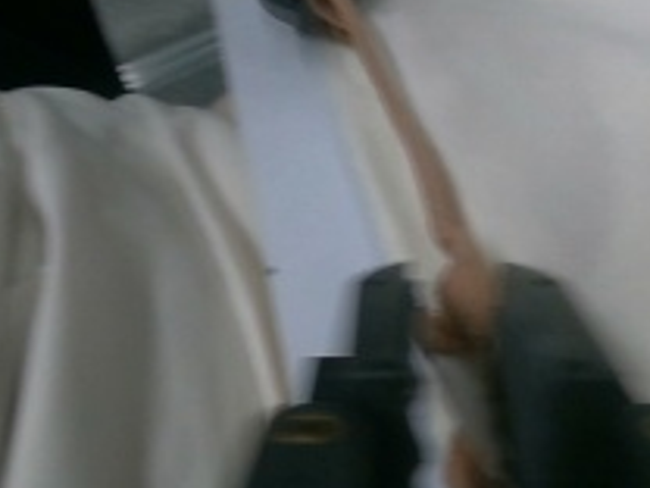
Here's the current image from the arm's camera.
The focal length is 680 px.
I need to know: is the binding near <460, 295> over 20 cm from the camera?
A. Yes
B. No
B.
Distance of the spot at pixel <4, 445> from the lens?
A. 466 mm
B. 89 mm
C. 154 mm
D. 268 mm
C.
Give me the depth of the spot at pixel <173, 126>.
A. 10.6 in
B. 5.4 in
A.
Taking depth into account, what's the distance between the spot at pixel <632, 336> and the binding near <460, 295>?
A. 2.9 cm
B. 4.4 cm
B.
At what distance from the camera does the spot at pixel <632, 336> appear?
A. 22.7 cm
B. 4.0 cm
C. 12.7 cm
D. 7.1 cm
C.
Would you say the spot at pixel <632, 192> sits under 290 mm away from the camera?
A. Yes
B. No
A.
